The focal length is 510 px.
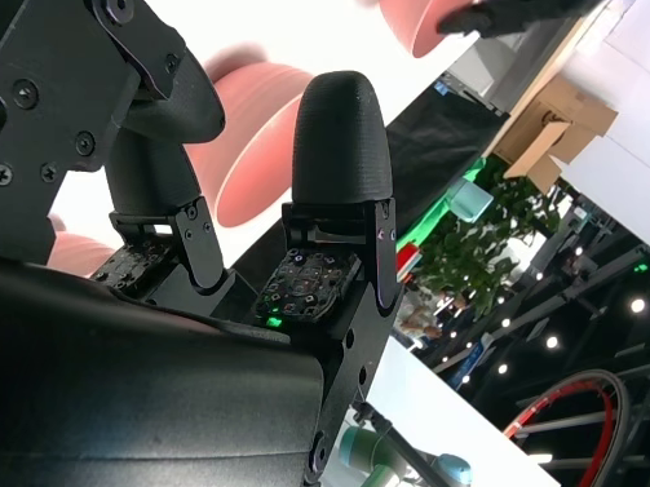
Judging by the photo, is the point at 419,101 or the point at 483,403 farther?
the point at 483,403

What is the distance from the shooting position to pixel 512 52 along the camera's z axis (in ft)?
6.66

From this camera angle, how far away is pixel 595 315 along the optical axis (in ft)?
16.27

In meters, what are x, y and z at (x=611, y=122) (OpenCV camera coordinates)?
(1.229, -0.521, 2.124)

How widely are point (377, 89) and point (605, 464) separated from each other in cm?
451.8

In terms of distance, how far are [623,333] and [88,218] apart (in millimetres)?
5334

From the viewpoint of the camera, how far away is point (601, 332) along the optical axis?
4872mm

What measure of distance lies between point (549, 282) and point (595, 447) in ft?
5.16

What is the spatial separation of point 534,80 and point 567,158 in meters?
0.51

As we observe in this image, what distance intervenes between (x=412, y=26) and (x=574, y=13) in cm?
12.5

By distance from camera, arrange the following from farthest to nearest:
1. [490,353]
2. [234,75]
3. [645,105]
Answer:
[490,353] > [645,105] > [234,75]

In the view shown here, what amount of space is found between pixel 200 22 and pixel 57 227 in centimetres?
15.1

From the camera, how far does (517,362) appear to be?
5533 mm

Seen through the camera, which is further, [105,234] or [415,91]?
[415,91]

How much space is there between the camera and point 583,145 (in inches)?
86.88

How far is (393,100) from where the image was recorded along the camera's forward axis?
74.6 centimetres

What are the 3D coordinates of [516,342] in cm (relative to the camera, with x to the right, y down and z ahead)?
(206.8, 107.5, 548.8)

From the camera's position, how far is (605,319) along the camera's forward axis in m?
4.86

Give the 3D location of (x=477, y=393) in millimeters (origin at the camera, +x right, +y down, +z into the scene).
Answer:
(1742, 1709, 5821)

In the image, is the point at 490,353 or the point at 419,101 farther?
the point at 490,353

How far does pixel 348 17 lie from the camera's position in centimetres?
42.8

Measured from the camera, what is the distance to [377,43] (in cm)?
53.0

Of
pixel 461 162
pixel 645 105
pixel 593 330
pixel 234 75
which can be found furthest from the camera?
pixel 593 330
